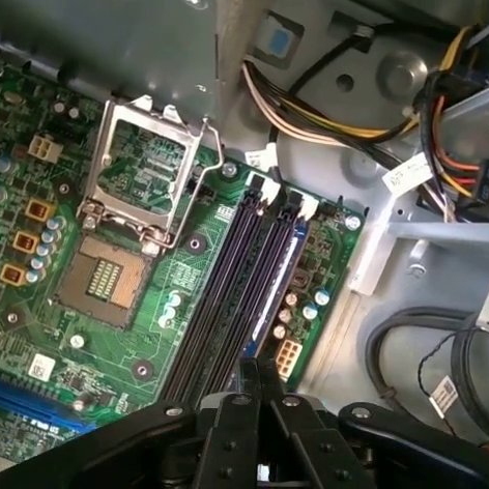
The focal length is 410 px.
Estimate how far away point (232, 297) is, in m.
0.216
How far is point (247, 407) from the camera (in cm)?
10.5
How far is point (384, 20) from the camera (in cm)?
22.2
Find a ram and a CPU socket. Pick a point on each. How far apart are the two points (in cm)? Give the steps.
Ram: pixel (279, 277), depth ≈ 20.9 cm
CPU socket: pixel (109, 277), depth ≈ 21.8 cm
Offset across the image ≈ 8.9 cm
Depth offset = 21.8 − 20.9 = 0.9 cm
Distance = √(offset across the image² + depth offset²) = √(8.9² + 0.9²) = 8.9 cm
